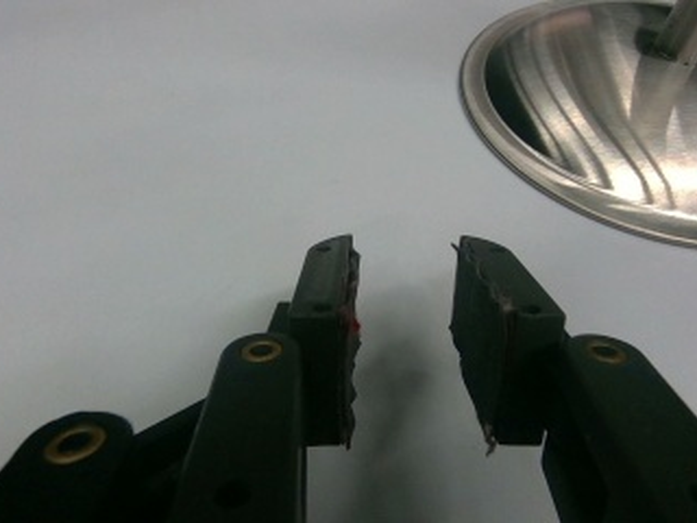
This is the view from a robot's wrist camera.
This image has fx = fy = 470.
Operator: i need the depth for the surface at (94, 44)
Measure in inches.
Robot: 8.2 inches
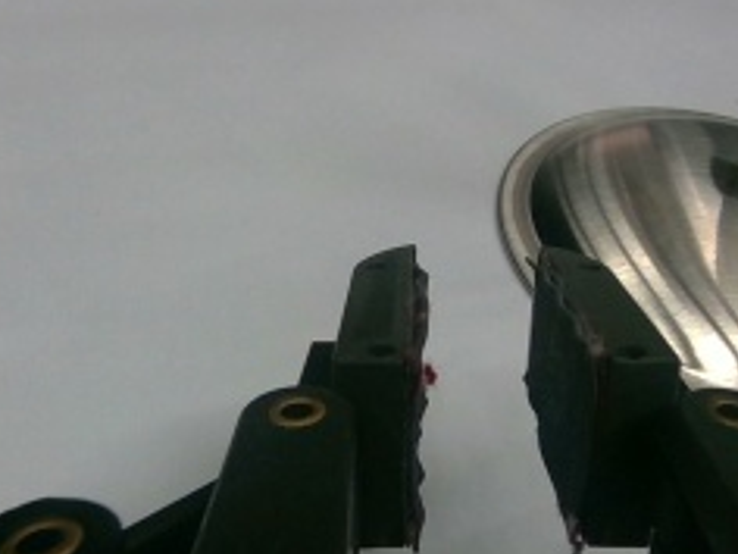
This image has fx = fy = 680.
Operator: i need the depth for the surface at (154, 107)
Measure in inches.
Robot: 9.2 inches
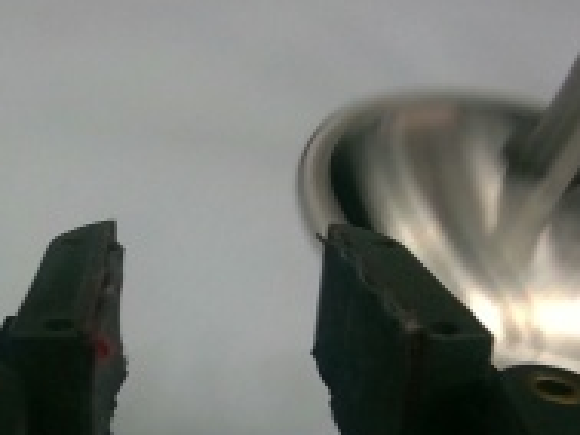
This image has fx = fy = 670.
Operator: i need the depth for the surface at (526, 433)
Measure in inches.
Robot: 2.7 inches
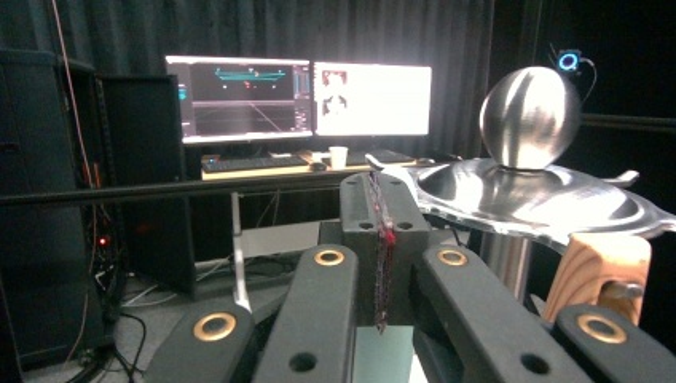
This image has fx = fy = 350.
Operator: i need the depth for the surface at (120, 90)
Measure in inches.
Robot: 59.3 inches
